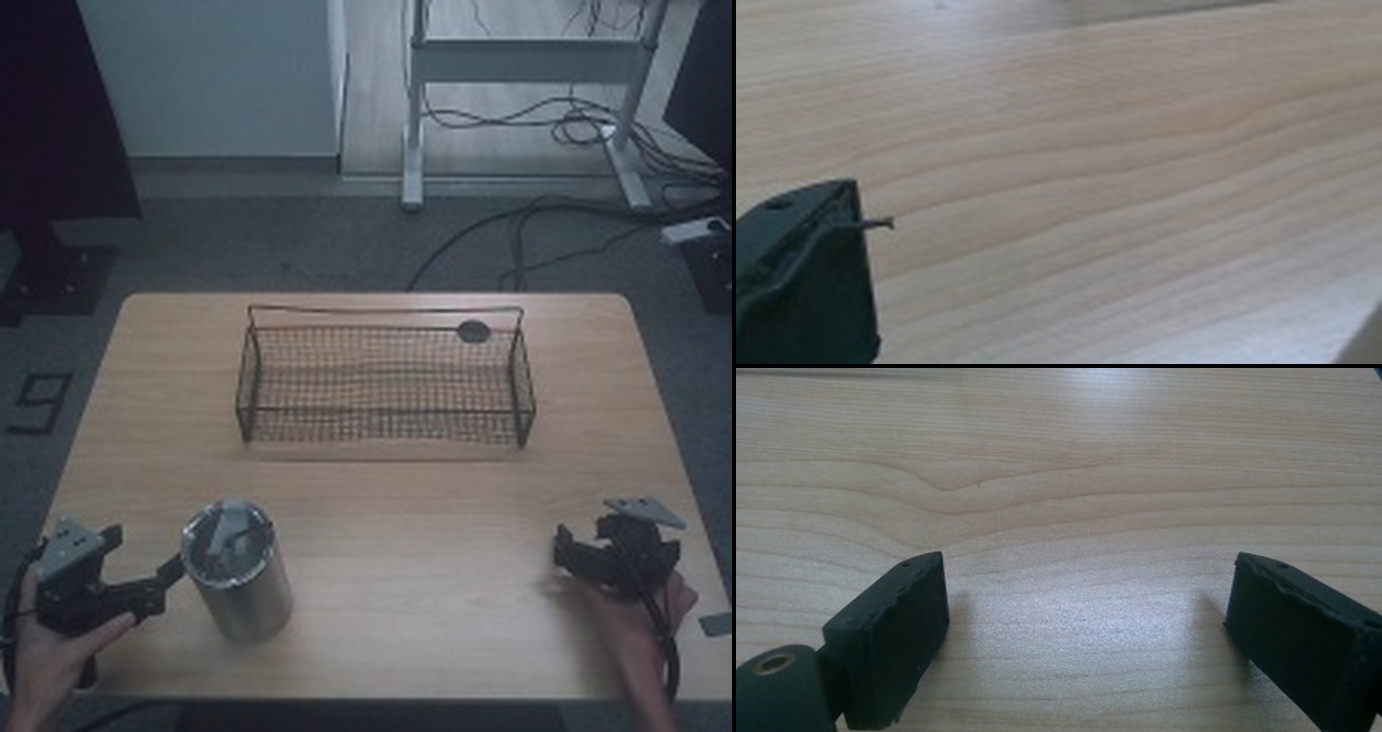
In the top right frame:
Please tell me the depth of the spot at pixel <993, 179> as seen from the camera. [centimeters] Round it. about 22 centimeters
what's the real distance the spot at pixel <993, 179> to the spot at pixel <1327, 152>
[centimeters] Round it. about 11 centimeters
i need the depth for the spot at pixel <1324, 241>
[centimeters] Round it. about 21 centimeters
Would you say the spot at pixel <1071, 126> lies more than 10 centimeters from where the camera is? yes
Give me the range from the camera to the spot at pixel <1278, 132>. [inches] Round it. about 9 inches
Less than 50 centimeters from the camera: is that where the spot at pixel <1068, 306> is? yes
